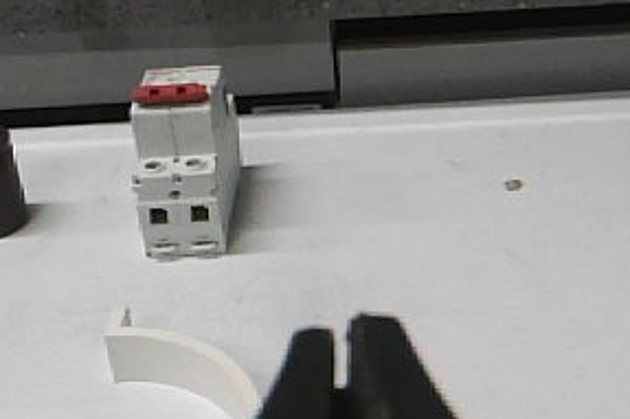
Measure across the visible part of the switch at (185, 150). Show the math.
Actual size ~ 8.4 cm
Edge pixels: (182, 66), (189, 255)
Size in the image = sqrt((189 - 182)**2 + (255 - 66)**2) = 189 px
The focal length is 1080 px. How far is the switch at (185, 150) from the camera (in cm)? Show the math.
Depth = focal length * actual size / size in the image = 1080 * 8.4 / 189 = 48.0 cm
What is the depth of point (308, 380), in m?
0.098
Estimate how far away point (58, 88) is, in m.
0.595
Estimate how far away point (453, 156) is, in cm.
53.8
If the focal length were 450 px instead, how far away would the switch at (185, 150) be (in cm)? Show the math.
Depth = focal length * actual size / size in the image = 450 * 8.4 / 189 = 20.0 cm
